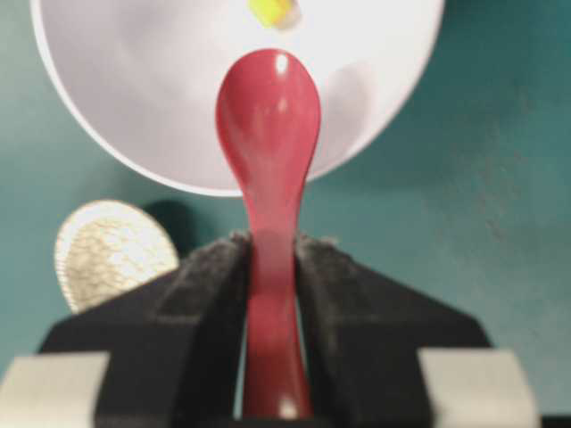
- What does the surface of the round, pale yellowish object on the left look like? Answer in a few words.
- Bumpy and speckled
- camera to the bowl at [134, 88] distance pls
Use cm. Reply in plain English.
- Approximately 23.8 cm.
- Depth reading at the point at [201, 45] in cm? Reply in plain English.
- That's 25.2 cm.
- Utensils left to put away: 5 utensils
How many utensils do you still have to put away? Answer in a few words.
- 5 utensils
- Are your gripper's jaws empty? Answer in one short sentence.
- No, they are holding something red.
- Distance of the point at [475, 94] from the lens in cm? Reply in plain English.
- About 25.6 cm.
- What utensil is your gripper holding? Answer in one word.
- Spoon
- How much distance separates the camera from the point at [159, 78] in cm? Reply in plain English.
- About 24.7 cm from the camera.
